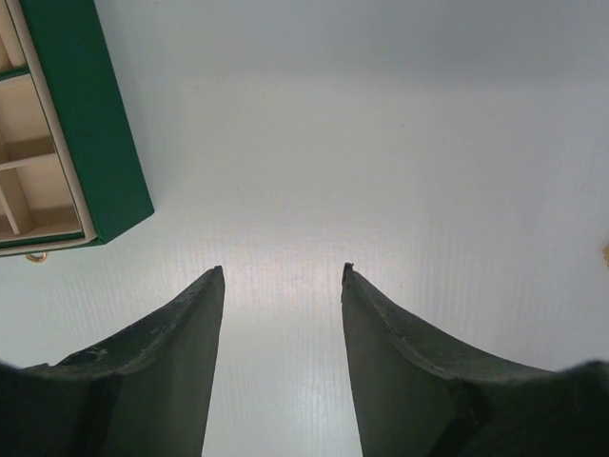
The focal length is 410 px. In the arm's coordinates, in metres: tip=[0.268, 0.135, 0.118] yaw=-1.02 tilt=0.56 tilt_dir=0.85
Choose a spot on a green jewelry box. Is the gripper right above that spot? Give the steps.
Green jewelry box: at (11, 180)
Going straight down, the gripper lands at: (315, 193)
Offset right in the picture ≈ -0.168 m
Offset up in the picture ≈ 0.013 m
Picture right, in the arm's axes = (cos(yaw), sin(yaw)) = (cos(-1.02), sin(-1.02)) = (0.523, -0.852)
Picture up, in the arm's axes = (-sin(yaw), cos(yaw)) = (0.852, 0.523)
Move = offset right · picture right + offset up · picture up = -0.168 · (0.523, -0.852) + 0.013 · (0.852, 0.523) = (-0.077, 0.150) m
Target = tip + move = (0.268, 0.135) + (-0.077, 0.150) = (0.191, 0.285) m
Length of the move = √((-0.077)² + 0.150²) = 0.169 m
Lined up (within 0.02 m)? 0.169 ≥ 0.02, so no
